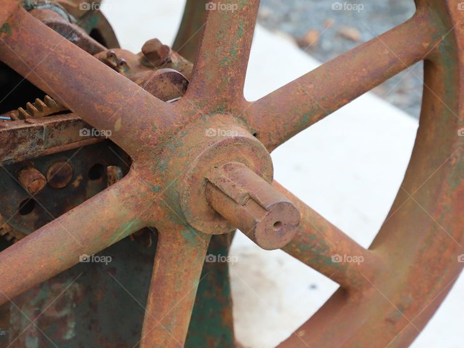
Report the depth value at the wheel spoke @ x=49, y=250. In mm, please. About 1193 millimeters.
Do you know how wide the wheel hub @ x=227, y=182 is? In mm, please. About 102 millimeters.
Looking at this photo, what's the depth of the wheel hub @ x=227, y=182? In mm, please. About 1189 millimeters.
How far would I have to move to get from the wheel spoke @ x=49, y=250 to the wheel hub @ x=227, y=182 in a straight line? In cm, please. About 18.0 centimeters.
